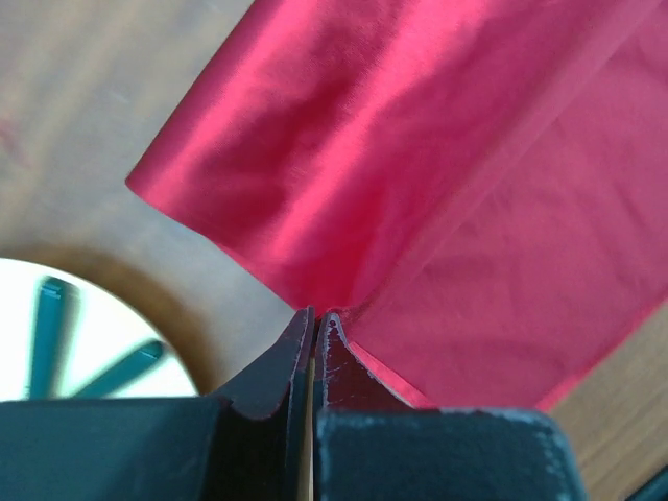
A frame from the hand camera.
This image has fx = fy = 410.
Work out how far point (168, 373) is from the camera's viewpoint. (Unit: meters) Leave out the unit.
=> 0.204
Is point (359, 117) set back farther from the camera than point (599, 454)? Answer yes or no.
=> no
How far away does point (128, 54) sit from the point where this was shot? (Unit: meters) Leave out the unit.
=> 0.199
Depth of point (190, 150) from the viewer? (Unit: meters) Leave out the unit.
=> 0.196
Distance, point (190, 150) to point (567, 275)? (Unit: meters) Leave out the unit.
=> 0.211
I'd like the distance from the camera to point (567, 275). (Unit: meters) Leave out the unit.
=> 0.226
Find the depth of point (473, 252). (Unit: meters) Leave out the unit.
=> 0.222
